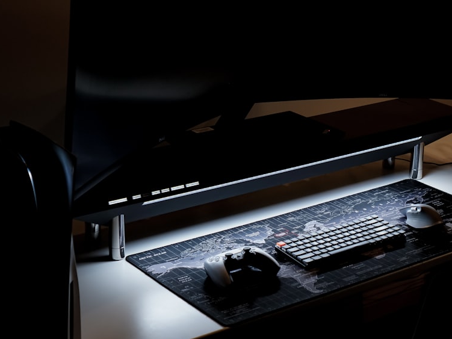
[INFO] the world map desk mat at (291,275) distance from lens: 2.34 meters.
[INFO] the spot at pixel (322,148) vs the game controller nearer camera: The game controller.
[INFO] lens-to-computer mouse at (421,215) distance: 2.55 meters.
